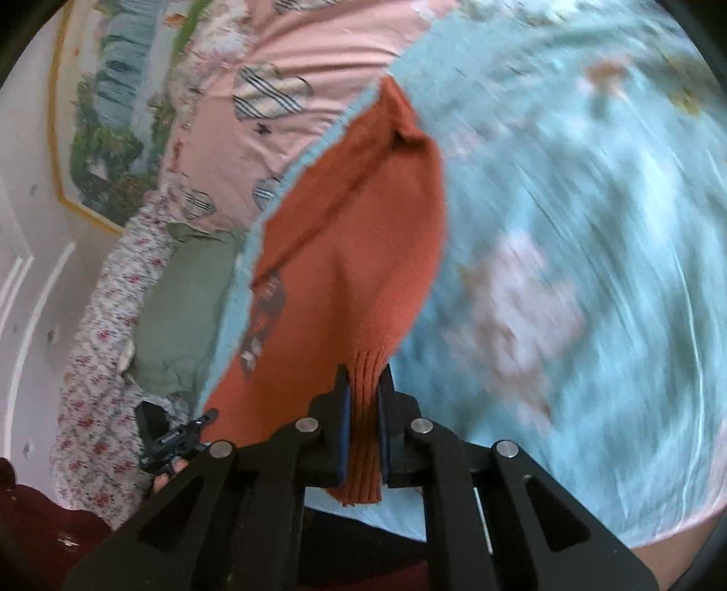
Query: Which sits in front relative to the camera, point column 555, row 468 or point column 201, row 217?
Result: point column 555, row 468
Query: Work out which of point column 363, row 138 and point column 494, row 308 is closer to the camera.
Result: point column 494, row 308
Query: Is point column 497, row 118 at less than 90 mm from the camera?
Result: no
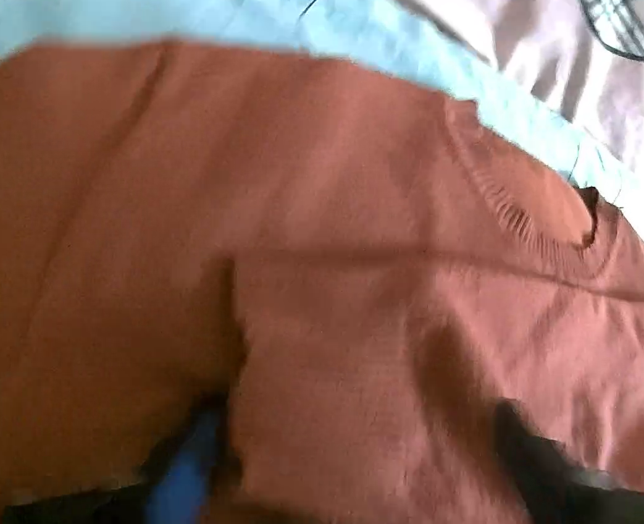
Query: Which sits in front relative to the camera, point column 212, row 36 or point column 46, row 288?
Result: point column 46, row 288
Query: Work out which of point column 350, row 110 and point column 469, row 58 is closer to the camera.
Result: point column 350, row 110
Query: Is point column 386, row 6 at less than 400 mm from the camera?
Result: yes
